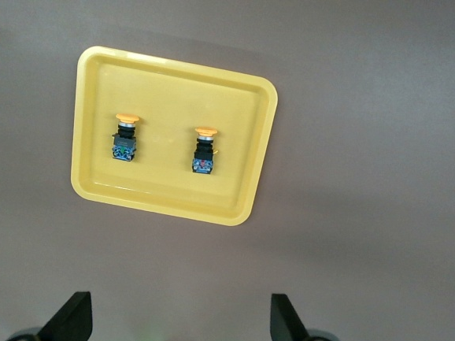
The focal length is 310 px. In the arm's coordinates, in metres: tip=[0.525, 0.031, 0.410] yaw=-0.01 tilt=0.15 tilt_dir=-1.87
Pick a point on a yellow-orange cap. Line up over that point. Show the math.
Yellow-orange cap: pixel (127, 118)
Where the gripper would land: (206, 167)
Offset right in the image ≈ -0.135 m
Offset up in the image ≈ 0.086 m
Image right, in the arm's axes = (cos(yaw), sin(yaw)) = (cos(-0.01), sin(-0.01)) = (1.000, -0.010)
Image up, in the arm's axes = (-sin(yaw), cos(yaw)) = (0.010, 1.000)
Move = offset right × image right + offset up × image up = -0.135 × (1.000, -0.010) + 0.086 × (0.010, 1.000) = (-0.134, 0.087) m
Goal = tip + move = (0.525, 0.031) + (-0.134, 0.087) = (0.391, 0.118) m
Distance to move = √((-0.134)² + 0.087²) = 0.160 m
Lined up to begin with (within 0.02 m)? 0.160 ≥ 0.02, so no
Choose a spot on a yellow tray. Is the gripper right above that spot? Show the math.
Yellow tray: pixel (175, 98)
Where the gripper would land: (206, 167)
Offset right in the image ≈ -0.053 m
Offset up in the image ≈ 0.118 m
Image right, in the arm's axes = (cos(yaw), sin(yaw)) = (cos(-0.01), sin(-0.01)) = (1.000, -0.010)
Image up, in the arm's axes = (-sin(yaw), cos(yaw)) = (0.010, 1.000)
Move = offset right × image right + offset up × image up = -0.053 × (1.000, -0.010) + 0.118 × (0.010, 1.000) = (-0.052, 0.119) m
Goal = tip + move = (0.525, 0.031) + (-0.052, 0.119) = (0.473, 0.150) m
Distance to move = √((-0.052)² + 0.119²) = 0.130 m
Lined up (within 0.02 m)? 0.130 ≥ 0.02, so no
